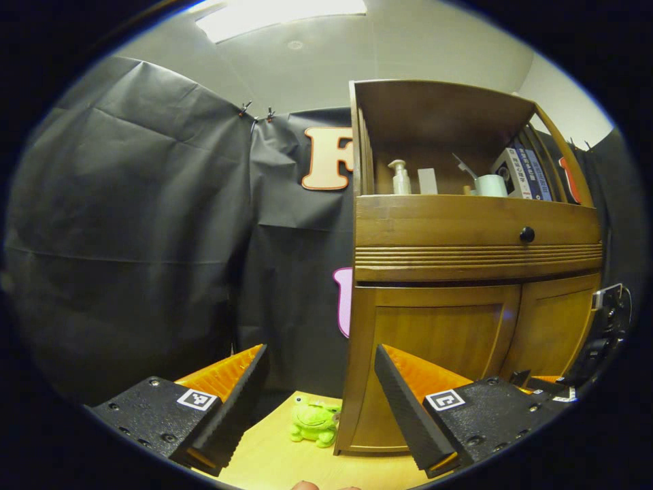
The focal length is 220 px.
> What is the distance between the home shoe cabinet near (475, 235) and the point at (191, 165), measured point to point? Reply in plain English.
Estimated: 26.9 inches.
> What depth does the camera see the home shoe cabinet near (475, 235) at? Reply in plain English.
It's about 10.7 inches away.
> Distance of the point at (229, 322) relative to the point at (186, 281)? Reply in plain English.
My estimate is 9.0 inches.
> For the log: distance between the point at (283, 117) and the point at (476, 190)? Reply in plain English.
My estimate is 32.9 inches.
